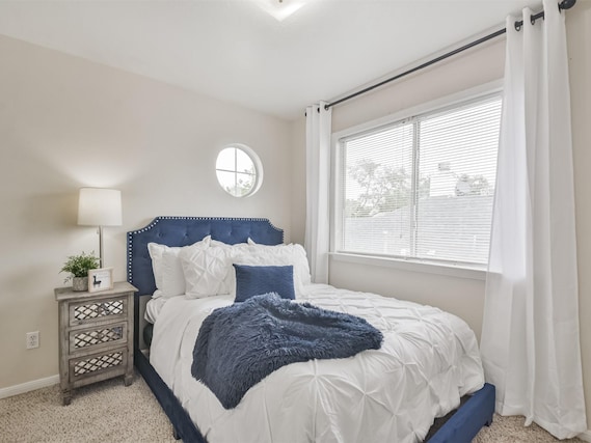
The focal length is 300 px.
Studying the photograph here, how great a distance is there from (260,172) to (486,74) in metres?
2.27

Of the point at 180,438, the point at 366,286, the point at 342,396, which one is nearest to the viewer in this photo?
the point at 342,396

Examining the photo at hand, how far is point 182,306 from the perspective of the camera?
6.85 ft

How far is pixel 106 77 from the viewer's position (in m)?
2.45

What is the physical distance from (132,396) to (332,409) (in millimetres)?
1704

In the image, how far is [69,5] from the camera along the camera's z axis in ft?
5.85

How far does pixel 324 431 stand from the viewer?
1035 mm

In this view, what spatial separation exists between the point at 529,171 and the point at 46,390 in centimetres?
365

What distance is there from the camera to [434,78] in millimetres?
2519

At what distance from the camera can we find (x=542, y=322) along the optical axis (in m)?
1.90

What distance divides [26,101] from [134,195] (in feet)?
3.22

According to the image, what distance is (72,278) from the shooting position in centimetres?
211

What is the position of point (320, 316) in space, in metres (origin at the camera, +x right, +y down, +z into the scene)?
(0.14, 0.54, 1.68)

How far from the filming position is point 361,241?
3.12 meters

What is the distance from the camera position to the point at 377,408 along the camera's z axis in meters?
1.22

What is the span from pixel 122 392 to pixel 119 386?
3.9 inches

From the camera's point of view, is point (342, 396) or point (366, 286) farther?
point (366, 286)

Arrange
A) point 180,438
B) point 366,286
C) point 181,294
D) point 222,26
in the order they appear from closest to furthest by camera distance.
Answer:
point 180,438, point 222,26, point 181,294, point 366,286

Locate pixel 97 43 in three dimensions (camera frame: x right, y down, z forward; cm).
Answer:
(-148, -133, 215)

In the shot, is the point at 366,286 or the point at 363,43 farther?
the point at 366,286

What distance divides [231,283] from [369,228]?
149 cm

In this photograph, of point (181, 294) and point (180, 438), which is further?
point (181, 294)

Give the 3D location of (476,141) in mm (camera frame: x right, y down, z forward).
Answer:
(1366, -607, 2326)
